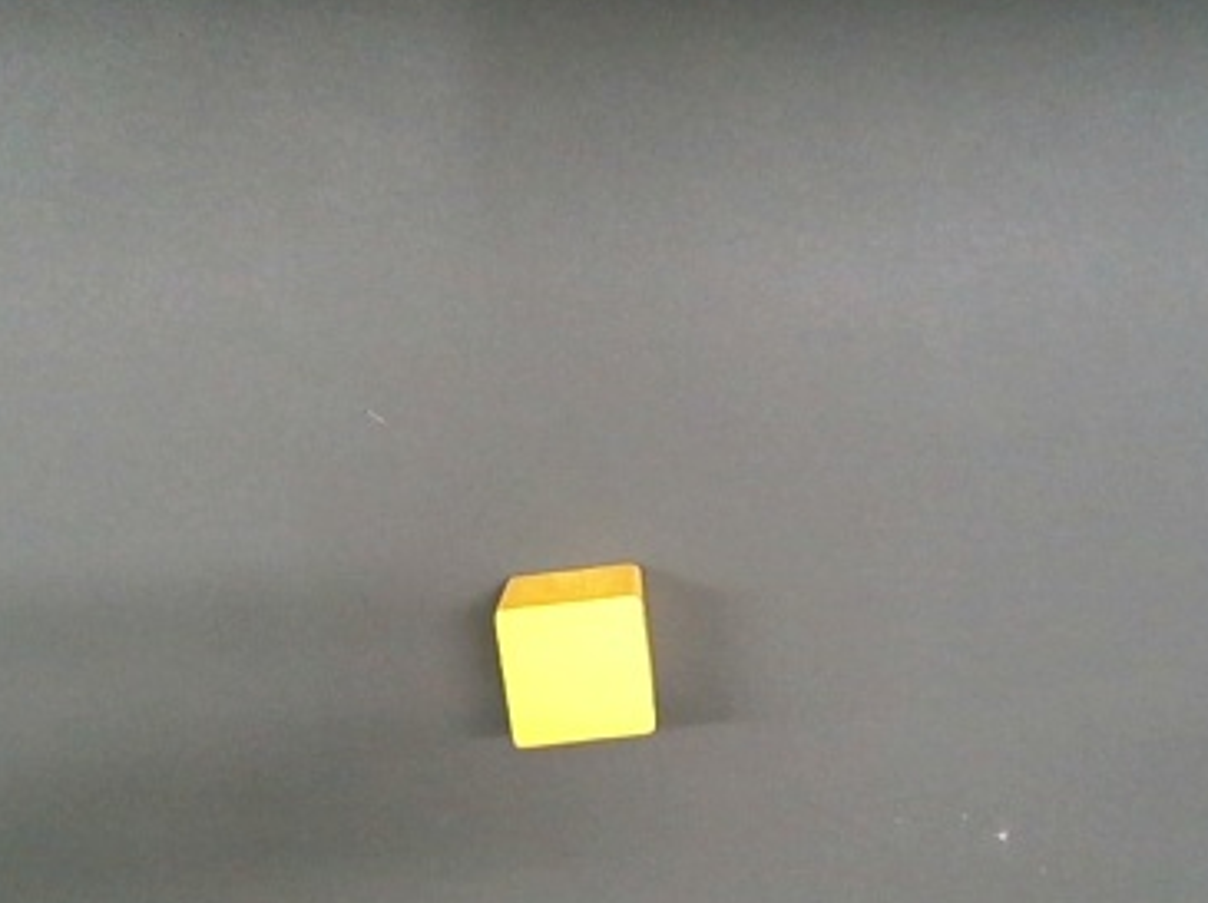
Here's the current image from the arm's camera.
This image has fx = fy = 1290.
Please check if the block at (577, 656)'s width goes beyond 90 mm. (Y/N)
N

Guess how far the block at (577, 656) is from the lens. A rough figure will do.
44 cm

